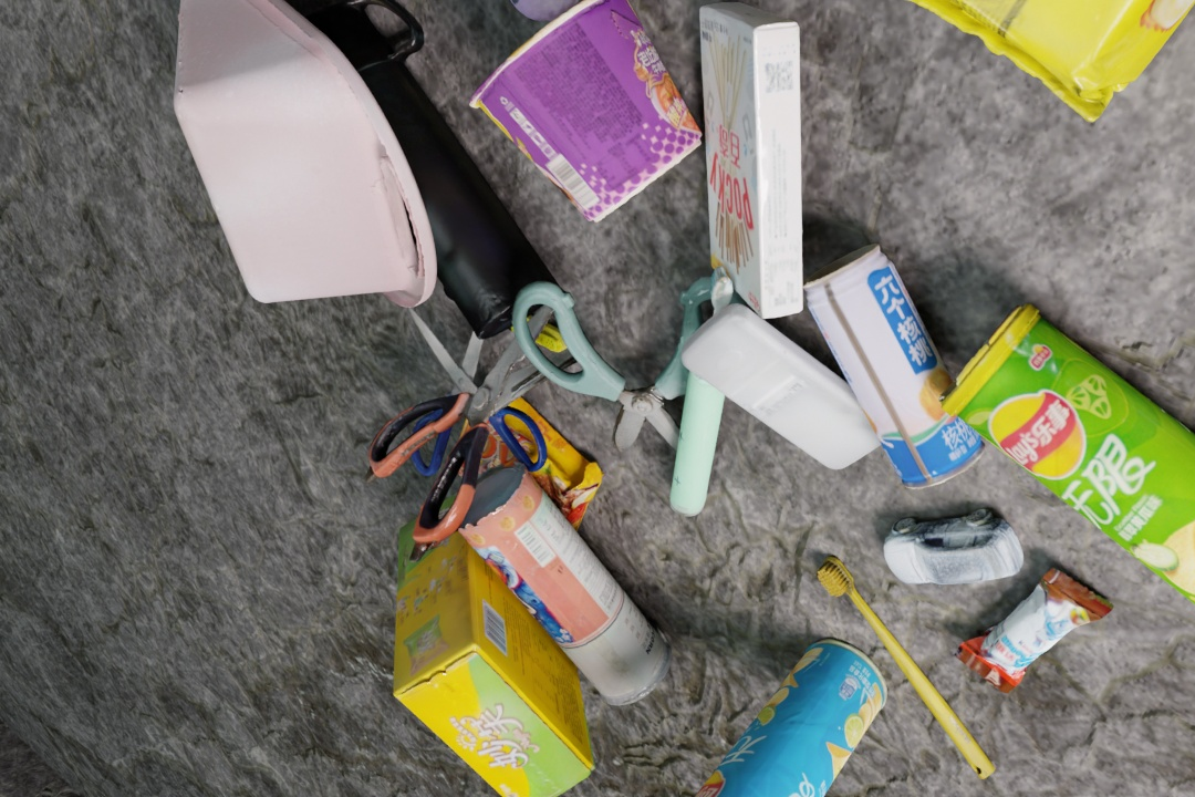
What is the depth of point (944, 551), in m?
0.62
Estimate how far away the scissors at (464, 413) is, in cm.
74.9
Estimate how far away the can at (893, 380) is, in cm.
58.1
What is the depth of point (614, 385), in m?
0.67
